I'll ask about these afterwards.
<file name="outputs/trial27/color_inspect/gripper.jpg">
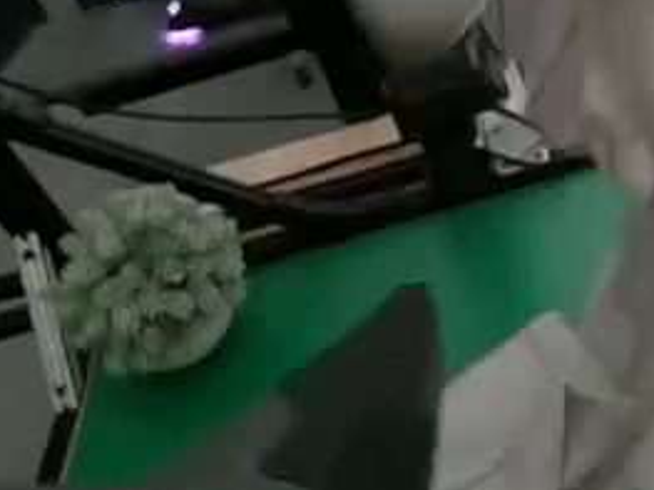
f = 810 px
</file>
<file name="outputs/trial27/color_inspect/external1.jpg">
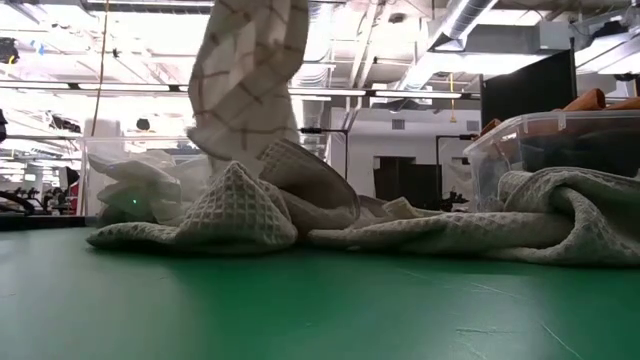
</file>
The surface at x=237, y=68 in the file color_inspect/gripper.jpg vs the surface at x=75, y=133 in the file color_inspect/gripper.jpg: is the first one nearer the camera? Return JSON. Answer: {"value": false}
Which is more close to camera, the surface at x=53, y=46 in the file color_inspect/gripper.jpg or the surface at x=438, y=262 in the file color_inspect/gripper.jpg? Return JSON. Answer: {"value": "surface at x=438, y=262 in the file color_inspect/gripper.jpg"}
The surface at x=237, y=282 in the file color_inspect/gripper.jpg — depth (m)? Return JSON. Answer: {"value_m": 0.685}
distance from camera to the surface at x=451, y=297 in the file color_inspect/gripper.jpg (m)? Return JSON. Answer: {"value_m": 0.687}
